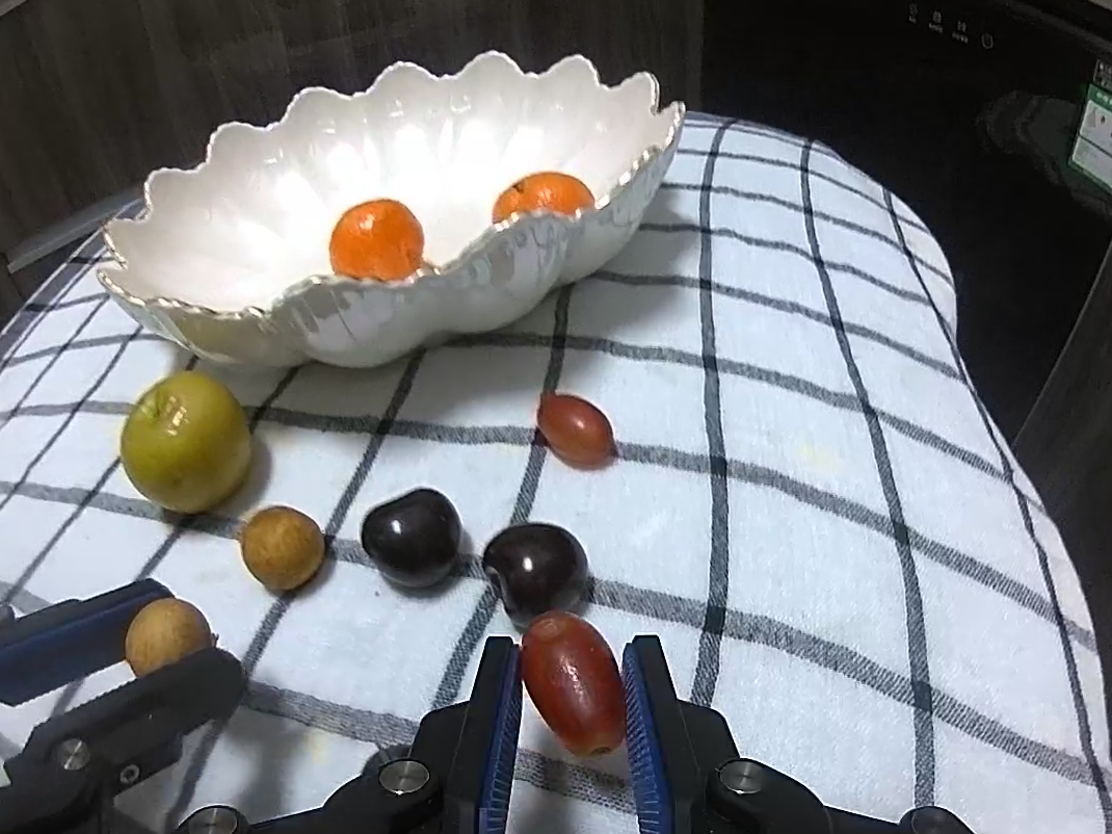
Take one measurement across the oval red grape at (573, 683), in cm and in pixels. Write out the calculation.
True size ≈ 2.9 cm
Edge pixels: (549, 612), (597, 754)
Size in pixels = √((597 - 549)² + (754 - 612)²) = 150 px
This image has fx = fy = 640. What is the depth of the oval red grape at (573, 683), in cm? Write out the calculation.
Distance from the camera = focal length × true size / size in pixels = 640 × 2.9 / 150 = 12.4 cm
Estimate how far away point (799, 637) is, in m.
0.16
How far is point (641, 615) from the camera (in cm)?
16.9
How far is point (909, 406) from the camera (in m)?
0.21
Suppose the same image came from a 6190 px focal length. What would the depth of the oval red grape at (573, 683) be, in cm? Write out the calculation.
Distance from the camera = focal length × true size / size in pixels = 6190 × 2.9 / 150 = 119.7 cm
